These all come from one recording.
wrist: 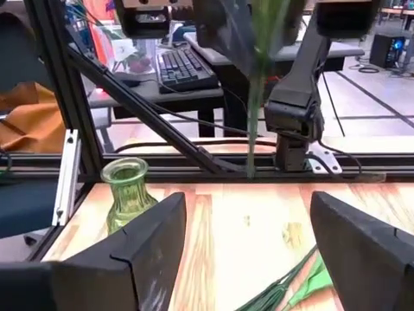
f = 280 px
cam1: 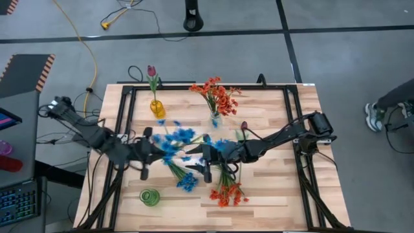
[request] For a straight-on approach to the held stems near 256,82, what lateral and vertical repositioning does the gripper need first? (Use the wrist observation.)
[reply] right 7 millimetres, up 41 millimetres
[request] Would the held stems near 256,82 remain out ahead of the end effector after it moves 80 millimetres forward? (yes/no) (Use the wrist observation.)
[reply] no
